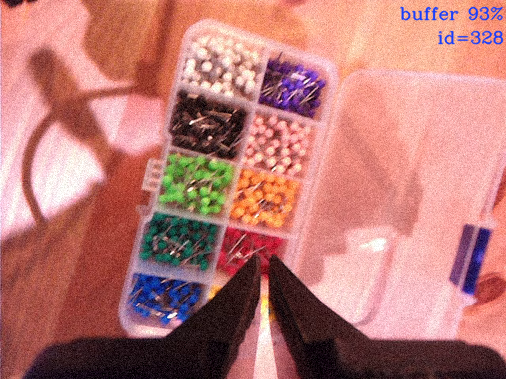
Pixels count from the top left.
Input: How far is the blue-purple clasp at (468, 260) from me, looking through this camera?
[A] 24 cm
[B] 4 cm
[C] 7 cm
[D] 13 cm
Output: [D]
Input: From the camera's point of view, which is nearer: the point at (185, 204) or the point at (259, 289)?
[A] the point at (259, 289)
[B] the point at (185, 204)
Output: [A]
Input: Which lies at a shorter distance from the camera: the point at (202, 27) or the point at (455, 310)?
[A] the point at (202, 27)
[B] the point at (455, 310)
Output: [A]
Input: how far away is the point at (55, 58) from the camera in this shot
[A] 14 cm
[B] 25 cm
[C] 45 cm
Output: [A]
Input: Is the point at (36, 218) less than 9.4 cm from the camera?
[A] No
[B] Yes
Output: [A]
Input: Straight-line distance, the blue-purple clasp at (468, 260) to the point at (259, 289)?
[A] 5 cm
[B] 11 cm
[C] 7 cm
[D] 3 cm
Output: [C]
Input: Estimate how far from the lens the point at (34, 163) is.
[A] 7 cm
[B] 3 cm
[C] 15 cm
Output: [C]
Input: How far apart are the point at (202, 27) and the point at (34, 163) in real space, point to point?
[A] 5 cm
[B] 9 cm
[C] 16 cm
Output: [B]
